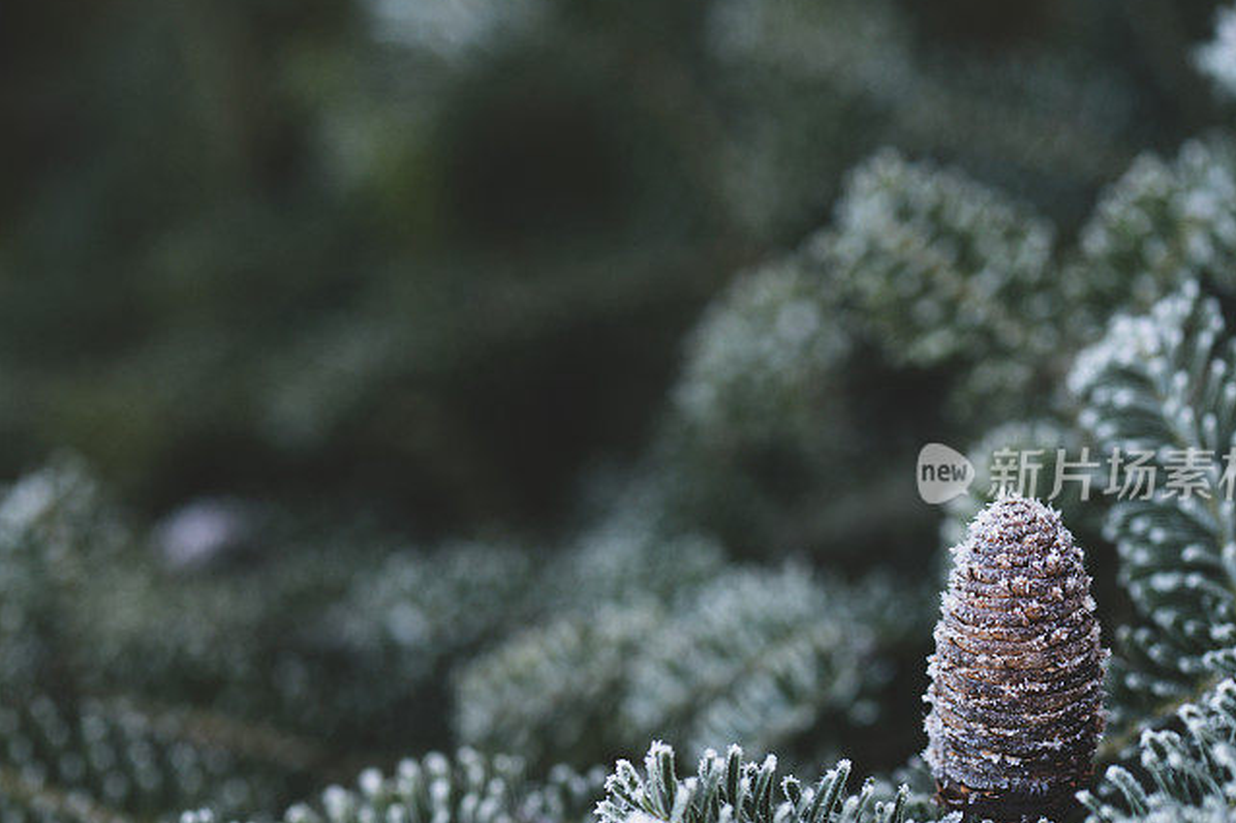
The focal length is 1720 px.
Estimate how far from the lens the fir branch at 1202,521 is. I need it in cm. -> 35.3
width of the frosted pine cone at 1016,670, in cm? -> 3.1
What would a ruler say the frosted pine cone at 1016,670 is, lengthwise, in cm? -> 5.8
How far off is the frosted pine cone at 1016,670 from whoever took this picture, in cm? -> 31.0
